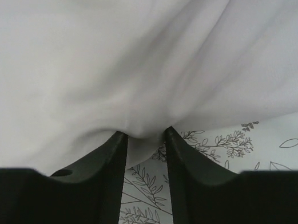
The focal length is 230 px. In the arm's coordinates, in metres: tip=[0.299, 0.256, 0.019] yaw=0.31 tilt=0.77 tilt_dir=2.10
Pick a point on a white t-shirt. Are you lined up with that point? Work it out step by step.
White t-shirt: at (136, 38)
Going straight down, the gripper lands at: (146, 131)
Offset right in the image ≈ -0.002 m
Offset up in the image ≈ 0.057 m
Image right, in the arm's axes = (cos(yaw), sin(yaw)) = (cos(0.31), sin(0.31)) = (0.952, 0.305)
Image up, in the arm's axes = (-sin(yaw), cos(yaw)) = (-0.305, 0.952)
Move = offset right * image right + offset up * image up = -0.002 * (0.952, 0.305) + 0.057 * (-0.305, 0.952) = (-0.019, 0.054) m
New position = tip + move = (0.299, 0.256) + (-0.019, 0.054) = (0.280, 0.310) m
Distance to move = sqrt((-0.019)^2 + 0.054^2) = 0.057 m
Lined up (within 0.02 m)? 0.057 >= 0.02, so no
